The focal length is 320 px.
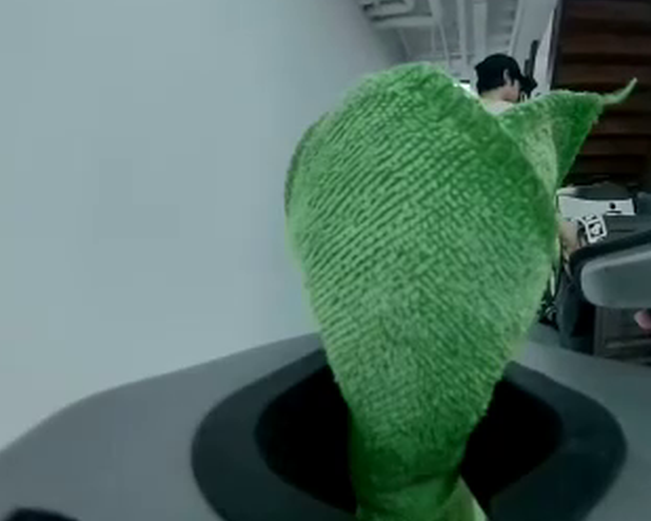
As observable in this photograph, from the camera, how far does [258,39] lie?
2.990 feet

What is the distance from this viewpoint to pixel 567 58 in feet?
5.105

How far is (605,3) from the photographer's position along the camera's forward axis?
42.74 inches

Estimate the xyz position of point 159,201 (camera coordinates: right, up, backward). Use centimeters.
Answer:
(-39.8, 12.2, -74.0)

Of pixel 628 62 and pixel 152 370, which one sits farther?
pixel 628 62

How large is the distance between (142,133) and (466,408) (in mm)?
803

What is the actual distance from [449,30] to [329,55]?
137.0 cm

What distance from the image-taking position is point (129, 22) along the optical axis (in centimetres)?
54.3

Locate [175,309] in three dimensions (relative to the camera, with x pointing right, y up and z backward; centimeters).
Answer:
(-37.6, -13.1, -82.7)

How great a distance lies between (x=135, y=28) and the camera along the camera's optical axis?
0.562 metres

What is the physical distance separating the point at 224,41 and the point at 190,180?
422 mm

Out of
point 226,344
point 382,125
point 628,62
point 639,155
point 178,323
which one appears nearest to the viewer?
point 382,125

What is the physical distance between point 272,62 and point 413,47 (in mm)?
1930

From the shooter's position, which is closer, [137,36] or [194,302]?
[137,36]

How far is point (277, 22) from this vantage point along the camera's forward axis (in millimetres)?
972

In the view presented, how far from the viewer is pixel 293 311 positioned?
134.1 centimetres

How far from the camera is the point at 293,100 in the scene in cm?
116.4

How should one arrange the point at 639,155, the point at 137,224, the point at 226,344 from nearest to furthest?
1. the point at 137,224
2. the point at 226,344
3. the point at 639,155

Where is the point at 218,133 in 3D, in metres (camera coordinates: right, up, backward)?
(-0.319, 0.343, -0.866)

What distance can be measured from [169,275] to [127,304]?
5.13 inches

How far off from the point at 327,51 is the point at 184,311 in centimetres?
125.7

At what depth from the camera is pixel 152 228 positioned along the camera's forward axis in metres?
0.737

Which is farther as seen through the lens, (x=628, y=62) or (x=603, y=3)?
(x=628, y=62)
